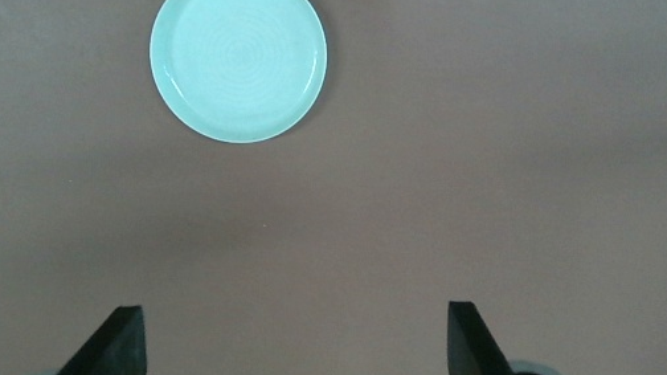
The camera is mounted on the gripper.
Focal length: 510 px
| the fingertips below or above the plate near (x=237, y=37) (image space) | below |
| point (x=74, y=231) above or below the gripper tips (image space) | above |
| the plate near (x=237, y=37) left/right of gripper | left |
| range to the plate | 0.55 metres |
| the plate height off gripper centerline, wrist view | up 0.12 metres |
